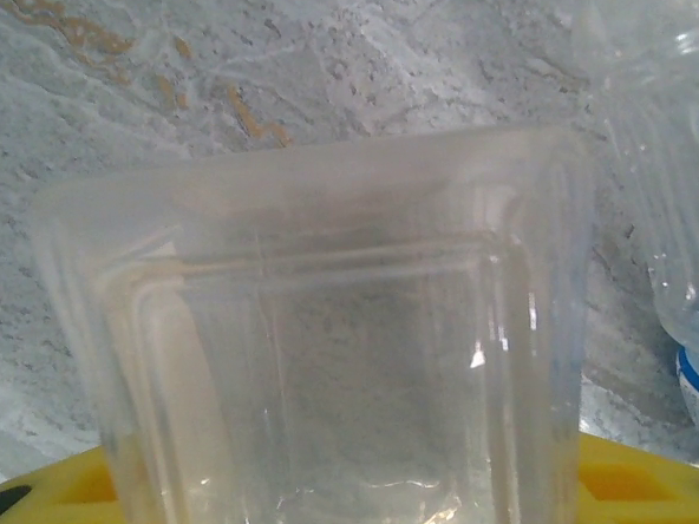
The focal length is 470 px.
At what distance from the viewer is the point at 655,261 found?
0.104 metres

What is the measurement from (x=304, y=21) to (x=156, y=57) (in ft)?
0.104

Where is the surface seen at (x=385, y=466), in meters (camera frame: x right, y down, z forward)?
(0.009, 0.050, 0.111)

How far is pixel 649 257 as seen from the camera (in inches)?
4.08

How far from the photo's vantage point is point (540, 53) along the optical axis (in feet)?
0.324

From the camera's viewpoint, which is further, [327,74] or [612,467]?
[327,74]

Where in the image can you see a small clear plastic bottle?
(688, 207)

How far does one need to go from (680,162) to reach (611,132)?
0.017 m

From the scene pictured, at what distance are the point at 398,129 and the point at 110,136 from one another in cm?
6.2

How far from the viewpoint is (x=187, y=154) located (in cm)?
10.0

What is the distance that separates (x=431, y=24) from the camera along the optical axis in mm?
98

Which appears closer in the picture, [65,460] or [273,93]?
[65,460]

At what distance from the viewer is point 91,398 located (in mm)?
108

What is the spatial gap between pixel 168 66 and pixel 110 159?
0.023m

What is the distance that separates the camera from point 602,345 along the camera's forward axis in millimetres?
107

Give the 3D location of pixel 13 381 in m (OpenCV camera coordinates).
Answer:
(-0.076, 0.027, 0.105)

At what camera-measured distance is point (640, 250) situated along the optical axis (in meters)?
0.103
